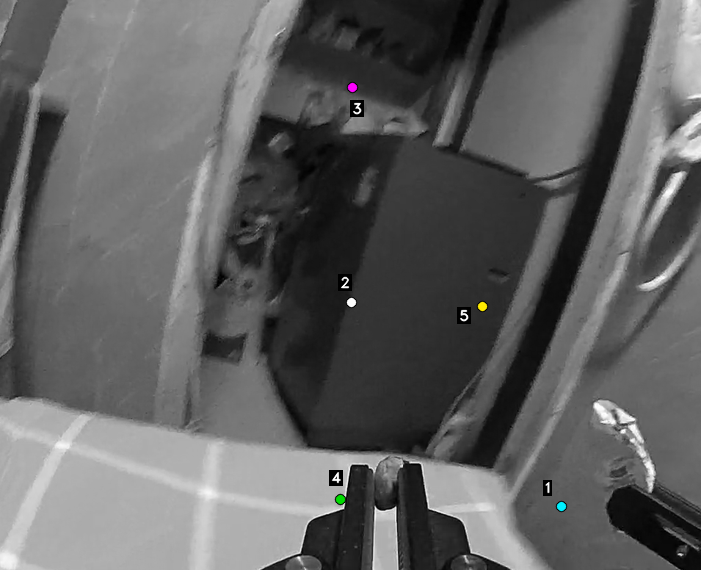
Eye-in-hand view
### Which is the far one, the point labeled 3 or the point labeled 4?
The point labeled 3

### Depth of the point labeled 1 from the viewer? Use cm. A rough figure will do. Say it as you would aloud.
Eighty-five centimetres

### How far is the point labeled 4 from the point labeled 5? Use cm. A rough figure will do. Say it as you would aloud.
Ninety-six centimetres

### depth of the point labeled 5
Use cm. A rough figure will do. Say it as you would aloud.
One hundred nineteen centimetres

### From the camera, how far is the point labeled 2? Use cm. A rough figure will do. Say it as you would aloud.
One hundred five centimetres

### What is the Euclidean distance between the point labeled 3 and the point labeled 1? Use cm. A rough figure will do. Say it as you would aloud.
One hundred seventy centimetres

